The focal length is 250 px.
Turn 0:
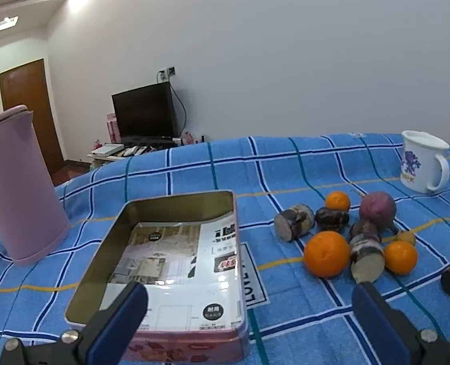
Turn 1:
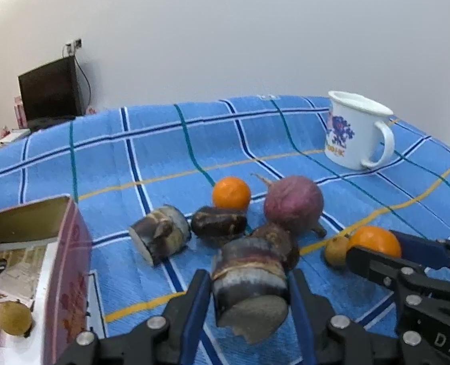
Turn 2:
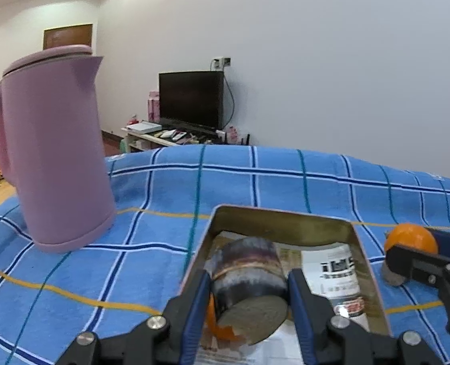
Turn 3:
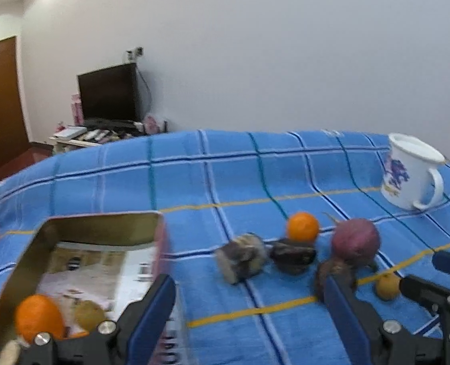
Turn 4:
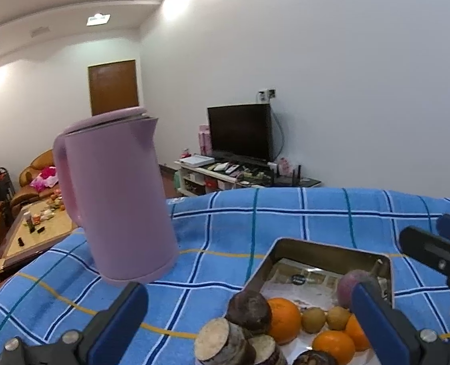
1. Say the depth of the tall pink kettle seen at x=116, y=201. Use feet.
About 0.9 ft.
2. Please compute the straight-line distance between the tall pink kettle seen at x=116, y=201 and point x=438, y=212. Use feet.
The distance is about 1.7 ft.
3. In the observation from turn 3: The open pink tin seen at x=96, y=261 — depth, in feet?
It's 0.7 ft away.
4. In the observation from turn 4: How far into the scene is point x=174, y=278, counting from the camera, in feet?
1.0 ft.
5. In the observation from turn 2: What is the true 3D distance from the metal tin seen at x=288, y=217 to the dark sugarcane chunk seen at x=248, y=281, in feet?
That's roughly 0.5 ft.
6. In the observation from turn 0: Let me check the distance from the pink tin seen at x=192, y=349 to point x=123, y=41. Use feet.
Estimated: 8.2 ft.
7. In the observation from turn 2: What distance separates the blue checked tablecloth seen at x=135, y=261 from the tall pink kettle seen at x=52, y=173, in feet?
Straight line: 0.4 ft.
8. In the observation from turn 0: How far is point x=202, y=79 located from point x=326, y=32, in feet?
I'd say 2.9 ft.
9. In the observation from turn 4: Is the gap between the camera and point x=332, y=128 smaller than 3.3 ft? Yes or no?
No
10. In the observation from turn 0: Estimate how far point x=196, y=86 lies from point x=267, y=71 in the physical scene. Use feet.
I get 1.8 ft.
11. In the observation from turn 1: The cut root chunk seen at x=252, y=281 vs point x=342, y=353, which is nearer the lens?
Point x=342, y=353, I think.
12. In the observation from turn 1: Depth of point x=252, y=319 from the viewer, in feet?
Estimated at 0.3 ft.
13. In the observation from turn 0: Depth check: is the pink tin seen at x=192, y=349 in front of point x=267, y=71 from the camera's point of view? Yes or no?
Yes
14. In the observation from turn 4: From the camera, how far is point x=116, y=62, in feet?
It's roughly 12.1 ft from the lens.
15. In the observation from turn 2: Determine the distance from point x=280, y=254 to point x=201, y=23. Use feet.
It's about 6.9 ft.
